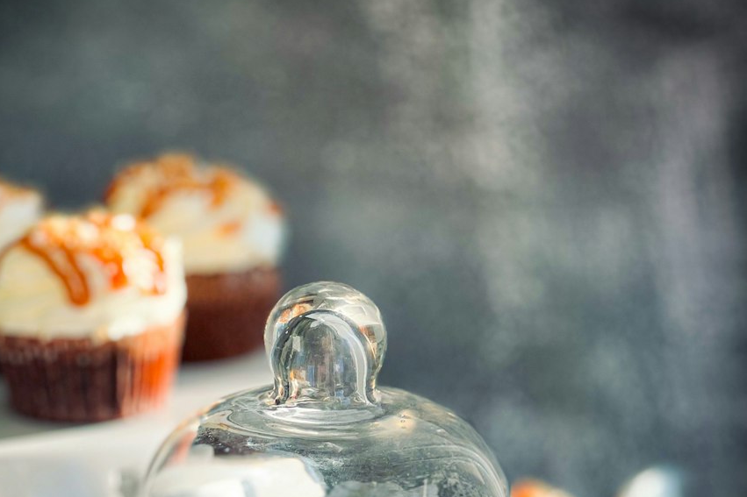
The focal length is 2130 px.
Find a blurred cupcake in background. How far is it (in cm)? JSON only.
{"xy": [87, 316], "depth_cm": 76.7}
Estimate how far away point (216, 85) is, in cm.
99.8
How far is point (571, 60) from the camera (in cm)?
103.9
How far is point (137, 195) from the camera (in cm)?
87.2
